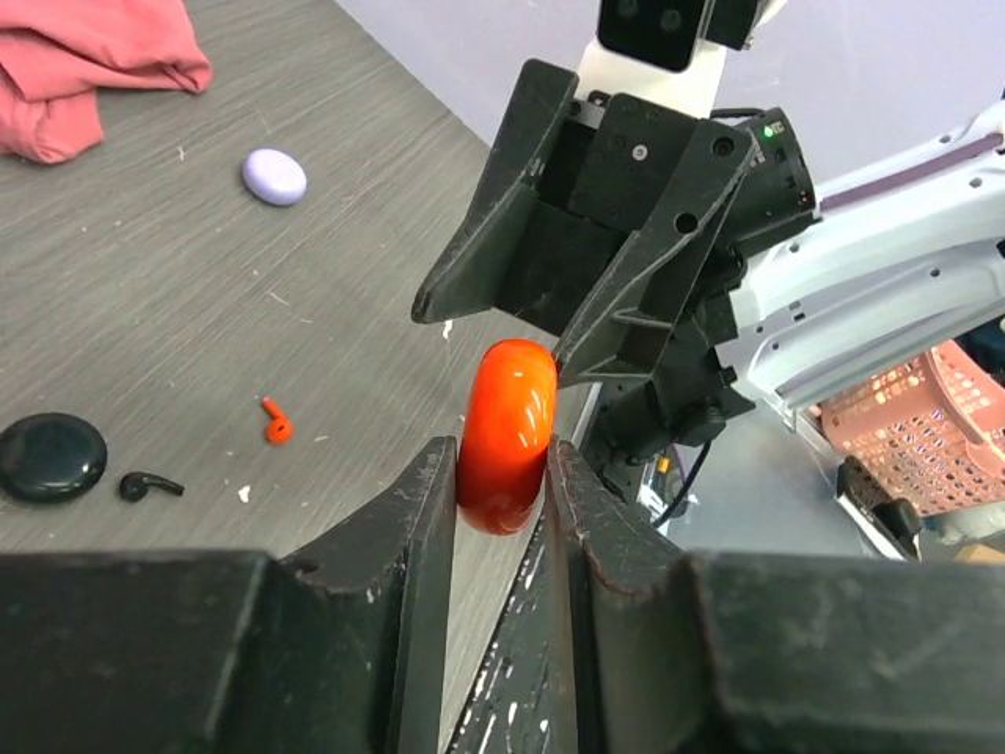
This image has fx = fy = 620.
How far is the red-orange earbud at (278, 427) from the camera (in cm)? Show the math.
Physical span ≈ 2.7 cm
Opposite edges: (276, 404), (280, 444)
Span in pixels = √((280 - 276)² + (444 - 404)²) = 40 px
Distance from the camera = focal length × physical span / span in pixels = 620 × 2.7 / 40 = 41.9 cm
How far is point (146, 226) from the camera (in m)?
0.419
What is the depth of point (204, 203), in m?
0.455
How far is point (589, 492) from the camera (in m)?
0.106
